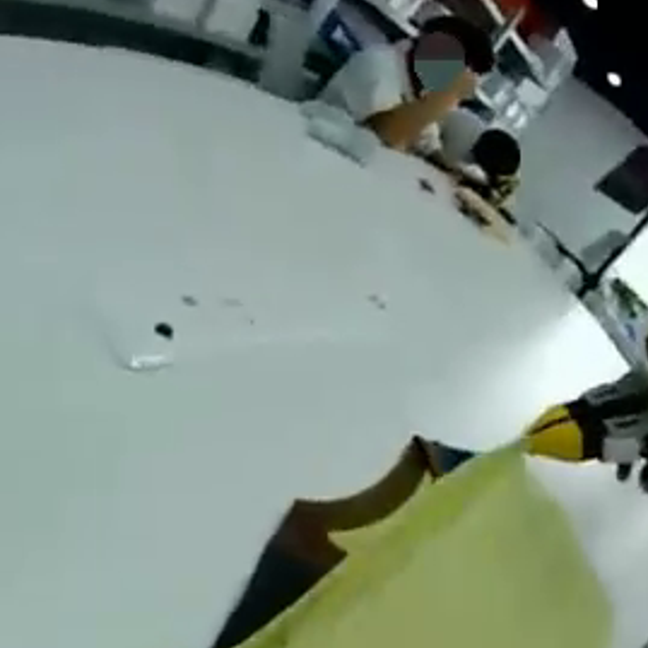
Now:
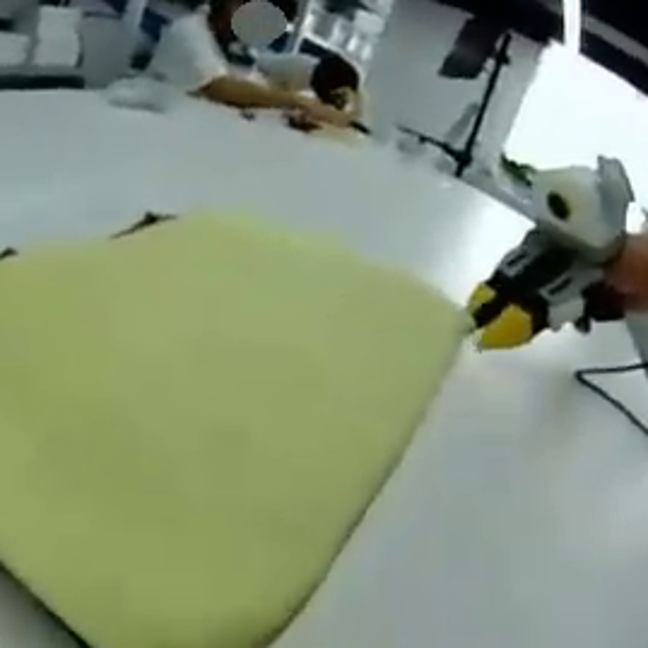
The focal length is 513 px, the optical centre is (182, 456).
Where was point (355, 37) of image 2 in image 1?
[516, 104]
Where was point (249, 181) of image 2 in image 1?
[457, 333]
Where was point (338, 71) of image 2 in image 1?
[505, 150]
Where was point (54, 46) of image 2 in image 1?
[229, 15]
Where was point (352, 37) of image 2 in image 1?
[514, 103]
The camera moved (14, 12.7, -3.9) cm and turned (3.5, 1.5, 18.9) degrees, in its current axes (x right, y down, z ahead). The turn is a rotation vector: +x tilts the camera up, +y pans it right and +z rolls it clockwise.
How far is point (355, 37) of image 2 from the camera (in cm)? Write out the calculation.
In image 1: (516, 104)
Lens distortion: too large to triangulate
Depth by eye ~ 301.9 cm
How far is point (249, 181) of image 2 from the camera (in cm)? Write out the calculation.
In image 1: (457, 333)
Lens distortion: too large to triangulate
Depth by eye ~ 50.7 cm
